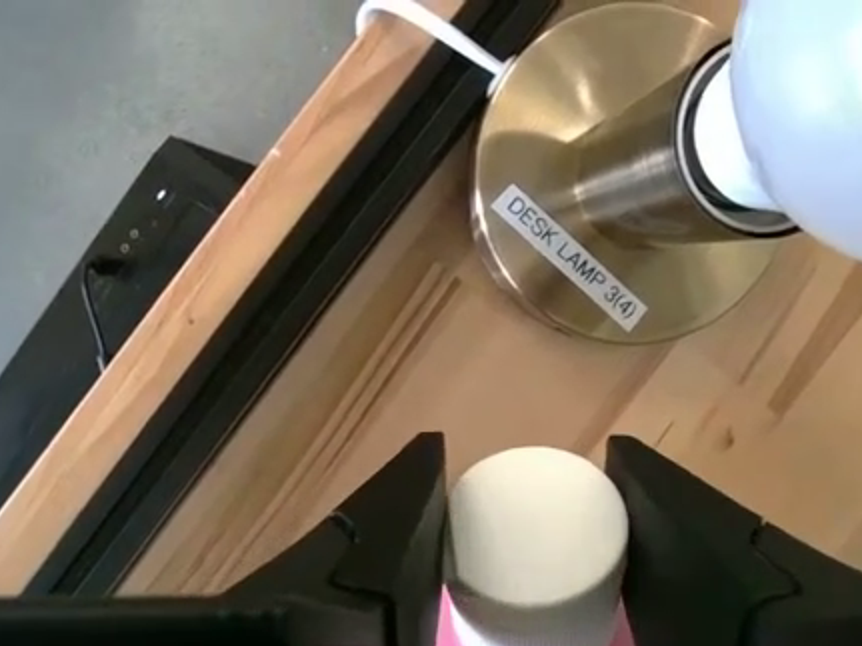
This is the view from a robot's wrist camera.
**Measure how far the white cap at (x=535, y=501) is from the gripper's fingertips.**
1.8 cm

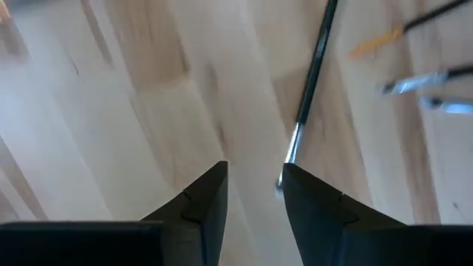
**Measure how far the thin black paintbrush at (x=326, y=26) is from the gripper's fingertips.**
10.1 cm

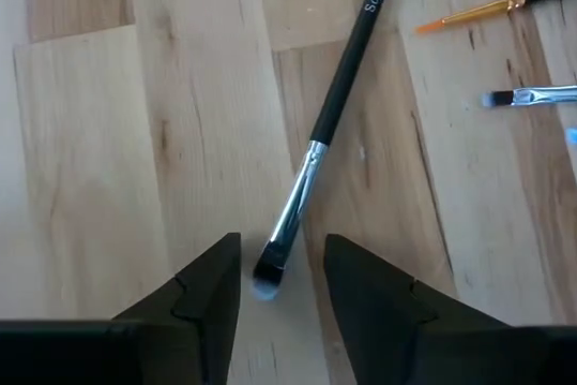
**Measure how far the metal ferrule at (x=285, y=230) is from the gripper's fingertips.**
1.0 cm

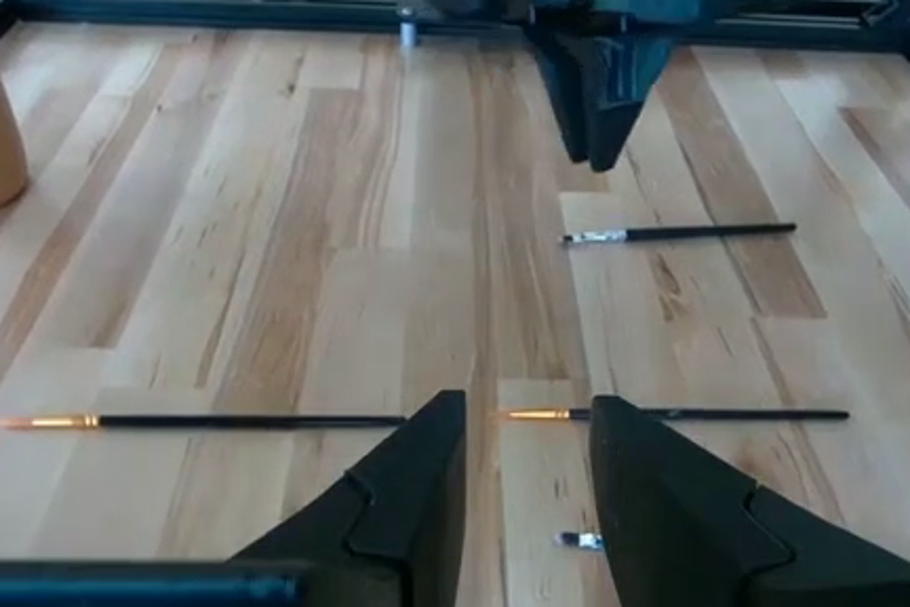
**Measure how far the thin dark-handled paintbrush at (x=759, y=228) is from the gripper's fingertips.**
34.2 cm

